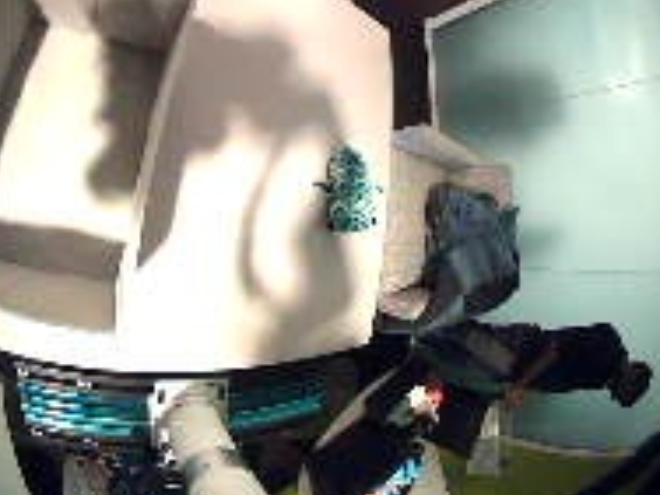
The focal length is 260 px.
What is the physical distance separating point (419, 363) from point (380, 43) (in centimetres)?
133.5

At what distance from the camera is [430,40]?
214.1cm

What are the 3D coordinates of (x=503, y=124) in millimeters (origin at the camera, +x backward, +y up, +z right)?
(-1777, 853, 1427)

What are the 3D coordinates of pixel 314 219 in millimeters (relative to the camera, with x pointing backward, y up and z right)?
(-475, 49, -27)

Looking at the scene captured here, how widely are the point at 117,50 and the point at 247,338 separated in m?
0.480

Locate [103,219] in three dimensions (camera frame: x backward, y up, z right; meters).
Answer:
(-0.246, 0.018, -0.271)

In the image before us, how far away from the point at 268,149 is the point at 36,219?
0.351 m

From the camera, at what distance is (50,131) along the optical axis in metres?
0.179

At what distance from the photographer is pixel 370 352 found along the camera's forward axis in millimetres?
1926

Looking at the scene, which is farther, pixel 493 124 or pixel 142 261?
pixel 493 124

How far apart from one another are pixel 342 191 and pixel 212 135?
0.235 metres

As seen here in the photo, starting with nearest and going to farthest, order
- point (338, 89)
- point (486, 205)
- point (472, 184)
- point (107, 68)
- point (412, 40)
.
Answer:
point (107, 68), point (338, 89), point (486, 205), point (472, 184), point (412, 40)

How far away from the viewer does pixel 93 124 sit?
0.213 meters

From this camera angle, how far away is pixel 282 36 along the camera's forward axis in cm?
37.6

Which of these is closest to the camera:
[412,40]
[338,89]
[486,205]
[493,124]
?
[338,89]

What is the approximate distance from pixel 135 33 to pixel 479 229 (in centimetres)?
150.0

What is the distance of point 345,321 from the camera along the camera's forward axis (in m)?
0.568

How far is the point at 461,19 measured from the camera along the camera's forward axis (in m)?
1.823

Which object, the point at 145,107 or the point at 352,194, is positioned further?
the point at 352,194

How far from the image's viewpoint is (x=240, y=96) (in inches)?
13.71

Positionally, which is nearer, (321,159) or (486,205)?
(321,159)

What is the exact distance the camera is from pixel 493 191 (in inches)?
52.92

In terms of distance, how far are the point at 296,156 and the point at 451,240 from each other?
3.627 ft
